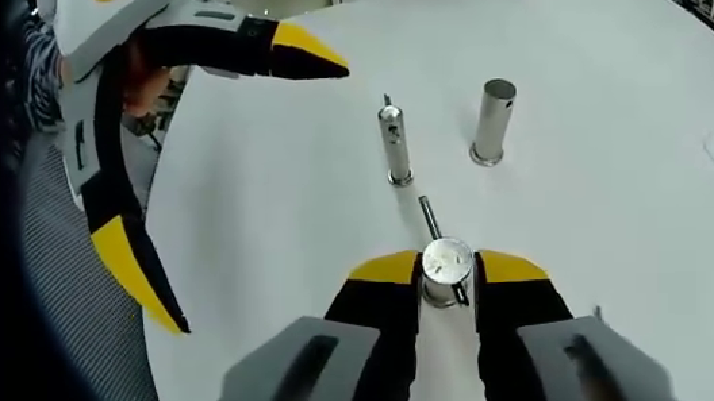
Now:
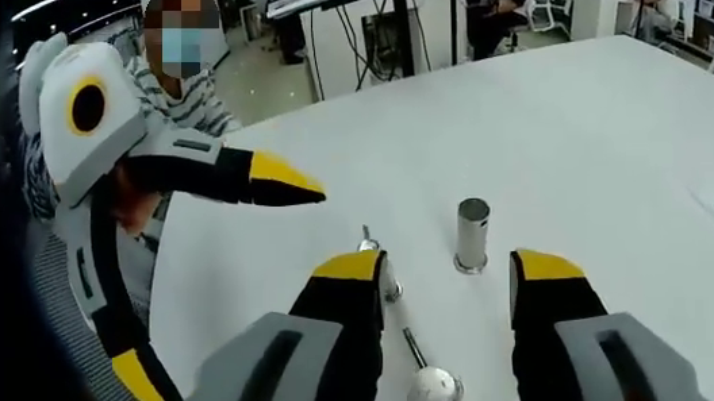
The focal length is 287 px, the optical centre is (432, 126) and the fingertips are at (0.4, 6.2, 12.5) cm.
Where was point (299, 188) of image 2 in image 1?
[322, 59]
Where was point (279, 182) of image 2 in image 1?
[302, 51]
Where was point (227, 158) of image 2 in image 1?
[251, 26]
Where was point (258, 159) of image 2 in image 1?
[283, 28]
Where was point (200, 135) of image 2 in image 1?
[224, 7]
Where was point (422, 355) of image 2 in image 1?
[437, 225]
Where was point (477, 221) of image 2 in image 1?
[503, 100]
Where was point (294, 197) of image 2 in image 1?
[315, 70]
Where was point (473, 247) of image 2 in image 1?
[492, 135]
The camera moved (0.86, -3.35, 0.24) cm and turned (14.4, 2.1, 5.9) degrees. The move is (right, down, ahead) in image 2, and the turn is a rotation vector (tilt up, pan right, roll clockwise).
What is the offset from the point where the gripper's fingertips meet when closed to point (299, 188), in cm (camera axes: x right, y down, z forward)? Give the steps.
Match in image 1: (322, 59)
Lens distortion: too large to triangulate
Depth by eye ≈ 14.5 cm
Right of the camera ≈ -7.4 cm
Down from the camera ≈ 3.5 cm
Offset = (right, down, depth) - fingertips = (-7.4, 3.5, 14.5) - (0.4, 6.2, 12.5) = (-7.8, -2.7, 2.0) cm
Between the fingers? no
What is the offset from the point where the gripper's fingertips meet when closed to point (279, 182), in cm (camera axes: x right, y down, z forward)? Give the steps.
Match in image 1: (302, 51)
Lens distortion: too large to triangulate
Depth by eye ≈ 13.9 cm
Right of the camera ≈ -8.4 cm
Down from the camera ≈ 3.1 cm
Offset = (right, down, depth) - fingertips = (-8.4, 3.1, 13.9) - (0.4, 6.2, 12.5) = (-8.8, -3.1, 1.4) cm
Between the fingers? no
